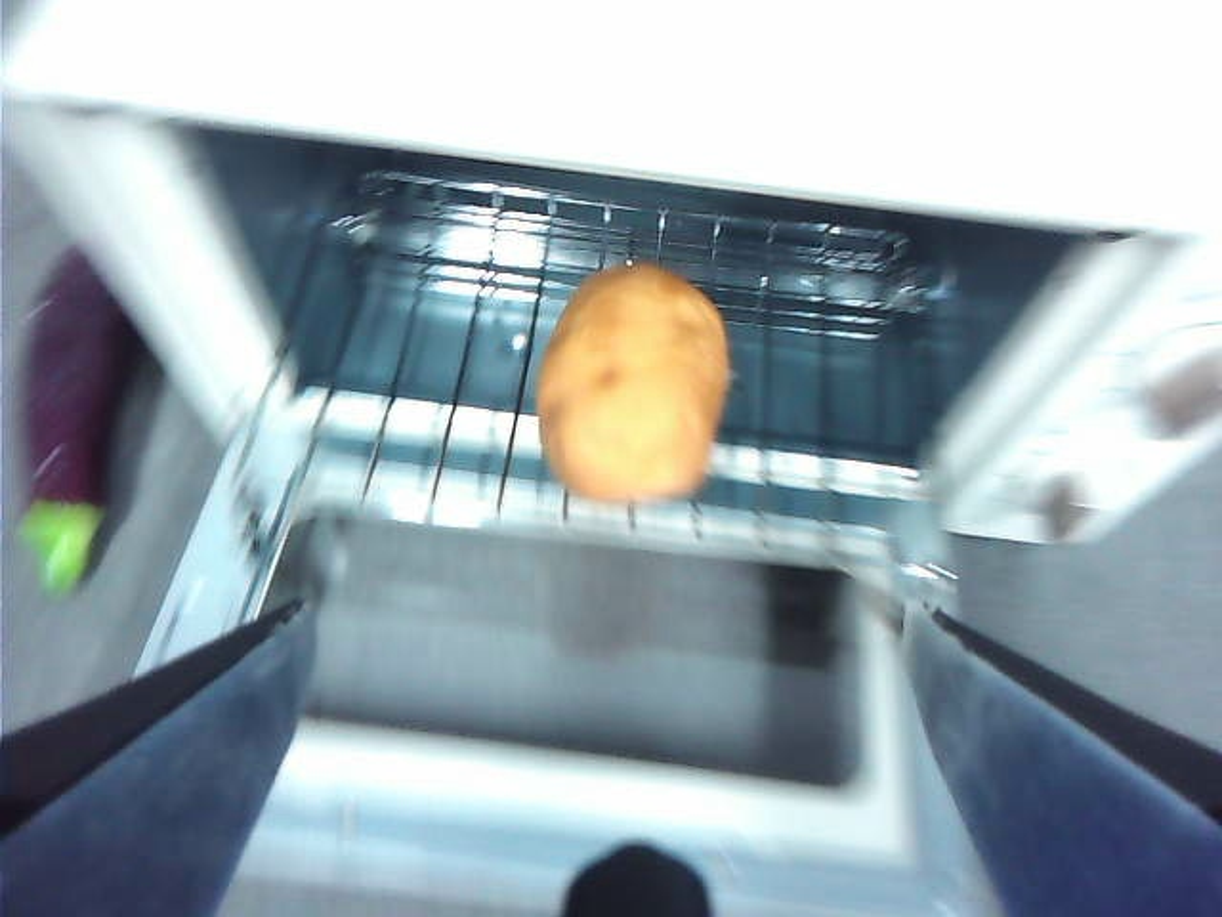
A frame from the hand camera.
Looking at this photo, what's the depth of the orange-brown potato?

10.2 inches.

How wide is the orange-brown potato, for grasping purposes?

2.3 inches.

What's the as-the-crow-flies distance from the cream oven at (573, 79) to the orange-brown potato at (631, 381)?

3.3 inches.

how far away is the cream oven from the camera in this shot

8.6 inches.

